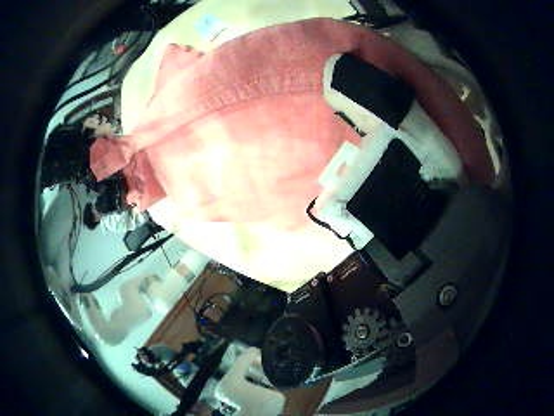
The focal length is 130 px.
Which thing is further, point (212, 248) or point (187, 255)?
point (187, 255)

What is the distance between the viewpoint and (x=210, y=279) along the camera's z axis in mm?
1488

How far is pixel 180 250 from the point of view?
5.923ft

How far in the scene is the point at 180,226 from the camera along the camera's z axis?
0.404 m

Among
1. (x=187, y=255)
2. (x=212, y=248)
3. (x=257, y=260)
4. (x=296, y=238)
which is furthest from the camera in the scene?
(x=187, y=255)

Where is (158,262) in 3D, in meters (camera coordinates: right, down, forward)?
(-1.714, 0.871, 1.447)

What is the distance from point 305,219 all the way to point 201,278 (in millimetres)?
1911

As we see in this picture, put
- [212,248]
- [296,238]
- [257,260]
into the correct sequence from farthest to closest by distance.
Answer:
1. [212,248]
2. [257,260]
3. [296,238]

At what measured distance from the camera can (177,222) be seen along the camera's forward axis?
15.96 inches

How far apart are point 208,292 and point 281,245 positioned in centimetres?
172.2

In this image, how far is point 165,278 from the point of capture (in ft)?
1.177

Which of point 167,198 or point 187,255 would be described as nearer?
point 167,198

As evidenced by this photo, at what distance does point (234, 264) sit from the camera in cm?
37.6

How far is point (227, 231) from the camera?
0.953 feet

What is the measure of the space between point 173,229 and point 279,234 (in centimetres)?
49.1

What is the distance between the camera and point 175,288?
351 millimetres

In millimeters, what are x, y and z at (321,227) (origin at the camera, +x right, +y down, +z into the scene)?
(73, 35, 188)

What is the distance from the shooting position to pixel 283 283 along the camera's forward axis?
12.87 inches

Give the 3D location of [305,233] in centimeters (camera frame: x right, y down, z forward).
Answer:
(5.3, 4.6, 20.5)

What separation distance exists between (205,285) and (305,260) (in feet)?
5.786

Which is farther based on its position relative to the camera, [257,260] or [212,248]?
[212,248]

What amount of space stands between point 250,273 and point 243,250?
0.367 feet

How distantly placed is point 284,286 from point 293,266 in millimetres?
124
